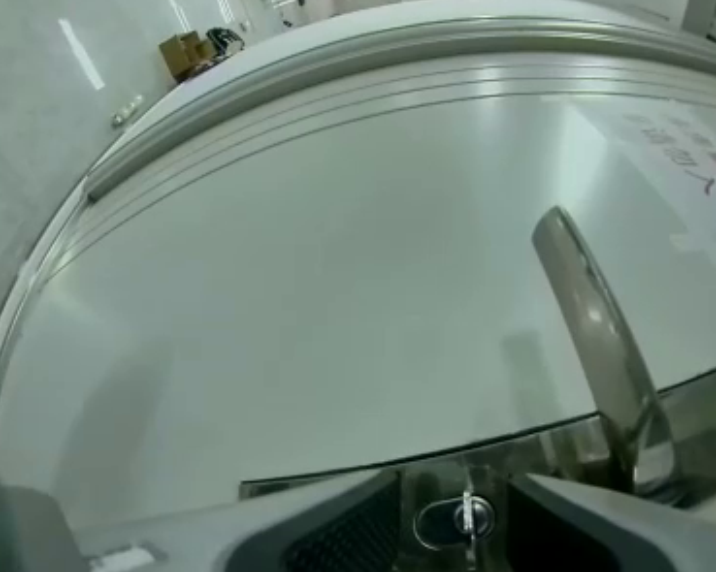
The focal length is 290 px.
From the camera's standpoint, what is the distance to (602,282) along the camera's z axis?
0.089 metres

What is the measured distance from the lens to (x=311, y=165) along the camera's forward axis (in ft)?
1.214

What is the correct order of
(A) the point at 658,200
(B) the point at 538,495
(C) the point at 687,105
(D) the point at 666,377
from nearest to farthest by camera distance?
(B) the point at 538,495 → (D) the point at 666,377 → (A) the point at 658,200 → (C) the point at 687,105

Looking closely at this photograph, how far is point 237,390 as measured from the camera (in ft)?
0.679

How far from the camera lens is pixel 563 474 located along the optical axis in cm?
9.7

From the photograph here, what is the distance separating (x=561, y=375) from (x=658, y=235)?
158mm

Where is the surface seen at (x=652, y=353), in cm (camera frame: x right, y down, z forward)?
(17.1, 3.7, 11.2)

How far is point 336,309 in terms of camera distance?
21.6cm

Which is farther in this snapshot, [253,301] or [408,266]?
[253,301]

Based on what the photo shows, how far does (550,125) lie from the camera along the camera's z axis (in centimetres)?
28.5

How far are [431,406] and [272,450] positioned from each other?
4.06 inches

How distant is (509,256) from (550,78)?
1.443 feet

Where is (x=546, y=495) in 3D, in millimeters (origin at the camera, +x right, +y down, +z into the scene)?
(53, 64, 62)

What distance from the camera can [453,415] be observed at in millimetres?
142

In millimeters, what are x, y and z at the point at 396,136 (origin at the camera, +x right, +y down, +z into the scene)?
(40, -187, 353)

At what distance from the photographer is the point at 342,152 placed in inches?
14.42

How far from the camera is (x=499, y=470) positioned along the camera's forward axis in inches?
4.44

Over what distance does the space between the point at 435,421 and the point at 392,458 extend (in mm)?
31

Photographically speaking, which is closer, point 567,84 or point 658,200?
point 658,200

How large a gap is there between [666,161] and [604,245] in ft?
0.606

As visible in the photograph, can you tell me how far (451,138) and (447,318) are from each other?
241 millimetres

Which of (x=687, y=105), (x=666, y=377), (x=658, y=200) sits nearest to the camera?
(x=666, y=377)
